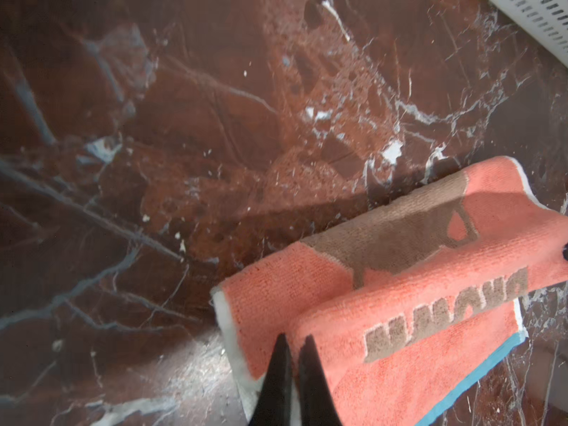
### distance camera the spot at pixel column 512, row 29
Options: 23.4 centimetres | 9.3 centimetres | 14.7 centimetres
23.4 centimetres

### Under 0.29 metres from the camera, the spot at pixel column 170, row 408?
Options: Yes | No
Yes

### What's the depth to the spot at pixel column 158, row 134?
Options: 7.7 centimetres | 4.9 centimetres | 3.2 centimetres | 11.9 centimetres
11.9 centimetres

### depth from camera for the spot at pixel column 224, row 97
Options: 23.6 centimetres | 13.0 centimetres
13.0 centimetres

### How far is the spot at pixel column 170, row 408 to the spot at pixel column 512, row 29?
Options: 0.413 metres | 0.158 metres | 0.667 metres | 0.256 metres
0.413 metres

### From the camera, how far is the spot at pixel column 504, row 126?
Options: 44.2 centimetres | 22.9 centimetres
22.9 centimetres

